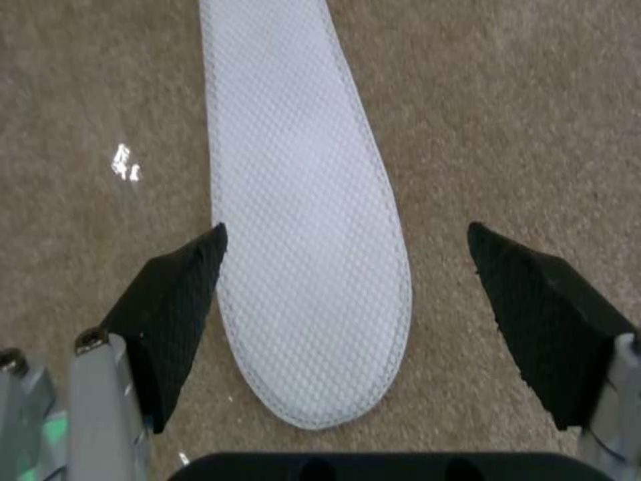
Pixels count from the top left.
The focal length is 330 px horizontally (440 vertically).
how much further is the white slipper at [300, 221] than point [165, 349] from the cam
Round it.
12 cm
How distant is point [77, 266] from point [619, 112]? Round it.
38 cm
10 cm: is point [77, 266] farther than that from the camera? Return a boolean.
true
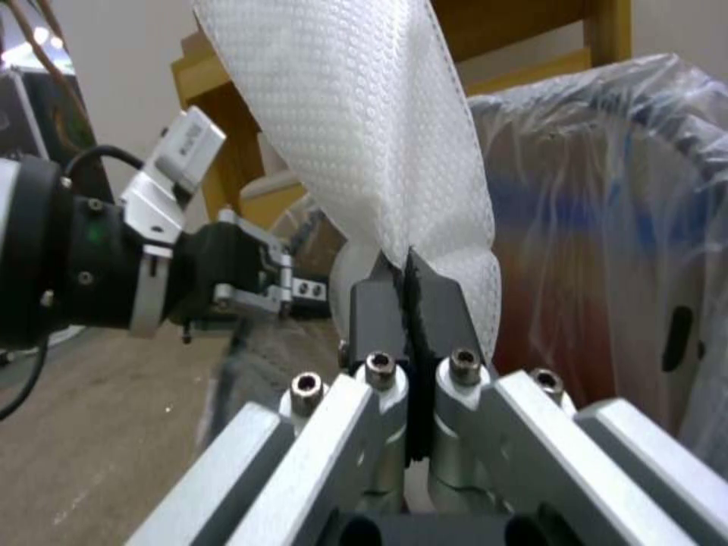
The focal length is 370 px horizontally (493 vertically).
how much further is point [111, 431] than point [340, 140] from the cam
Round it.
100 cm
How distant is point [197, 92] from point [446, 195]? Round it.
134 cm
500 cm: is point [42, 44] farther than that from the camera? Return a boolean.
false
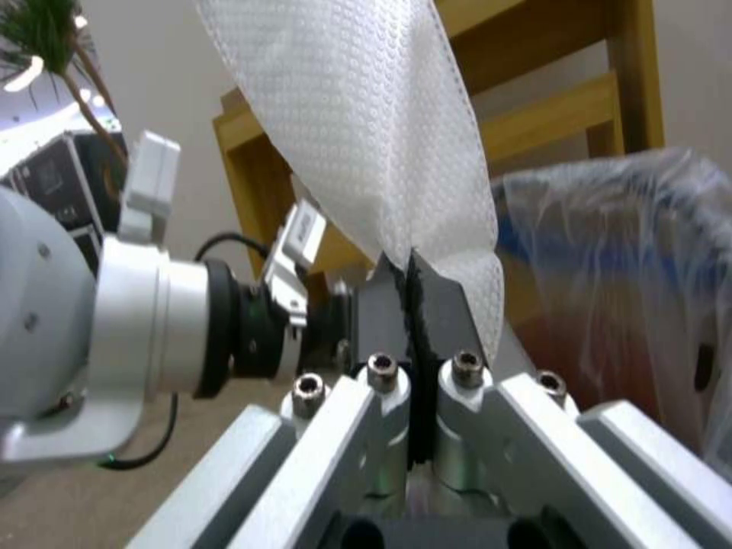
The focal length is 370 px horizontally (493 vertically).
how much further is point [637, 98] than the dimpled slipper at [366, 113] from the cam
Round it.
85 cm
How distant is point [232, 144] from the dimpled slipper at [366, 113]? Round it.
137 cm
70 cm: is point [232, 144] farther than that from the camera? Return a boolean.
true
